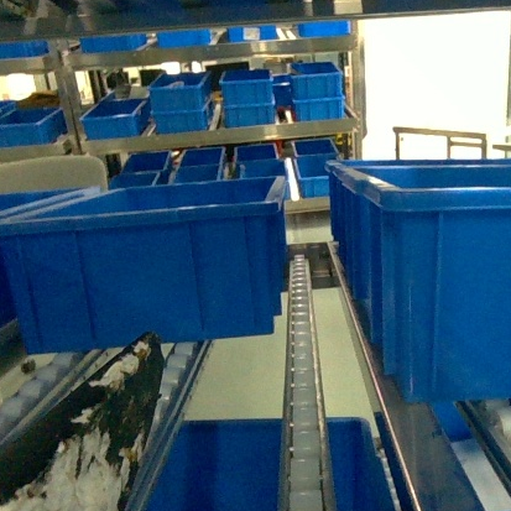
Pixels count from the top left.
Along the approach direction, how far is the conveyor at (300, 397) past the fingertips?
263 mm
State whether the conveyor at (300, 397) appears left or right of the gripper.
left
